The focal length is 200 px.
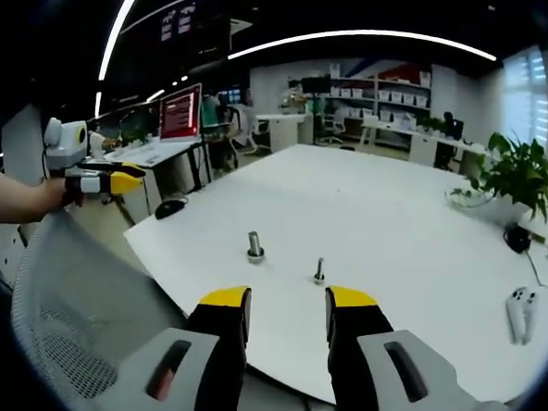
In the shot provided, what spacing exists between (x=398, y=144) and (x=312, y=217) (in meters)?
4.75

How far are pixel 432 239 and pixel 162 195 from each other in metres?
2.50

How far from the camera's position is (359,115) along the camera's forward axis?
4.52m

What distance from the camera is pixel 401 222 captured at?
1.536ft

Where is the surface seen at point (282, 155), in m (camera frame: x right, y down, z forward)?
(0.050, -0.281, 1.089)

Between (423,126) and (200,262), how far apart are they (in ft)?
11.49

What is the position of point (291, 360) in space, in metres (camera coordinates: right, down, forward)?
(0.022, 0.220, 0.213)

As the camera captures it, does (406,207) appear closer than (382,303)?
No

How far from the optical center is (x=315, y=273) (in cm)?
35.9

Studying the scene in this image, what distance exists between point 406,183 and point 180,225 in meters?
0.86

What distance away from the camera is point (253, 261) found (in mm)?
399

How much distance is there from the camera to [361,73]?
4.04 meters

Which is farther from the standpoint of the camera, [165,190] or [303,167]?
[165,190]

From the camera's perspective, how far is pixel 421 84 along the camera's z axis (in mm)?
3134

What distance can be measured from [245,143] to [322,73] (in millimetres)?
4000

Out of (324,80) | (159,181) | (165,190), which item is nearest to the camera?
(159,181)

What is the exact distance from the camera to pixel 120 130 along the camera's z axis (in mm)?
2965

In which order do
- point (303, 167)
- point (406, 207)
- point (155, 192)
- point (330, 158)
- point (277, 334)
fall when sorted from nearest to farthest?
1. point (277, 334)
2. point (406, 207)
3. point (303, 167)
4. point (330, 158)
5. point (155, 192)

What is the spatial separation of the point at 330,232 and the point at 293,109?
5102 mm

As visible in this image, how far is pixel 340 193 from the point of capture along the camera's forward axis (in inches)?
25.28

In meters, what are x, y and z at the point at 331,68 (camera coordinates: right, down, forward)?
(1.625, -3.921, 4.412)

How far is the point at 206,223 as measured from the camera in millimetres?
535

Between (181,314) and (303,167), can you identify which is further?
(303,167)
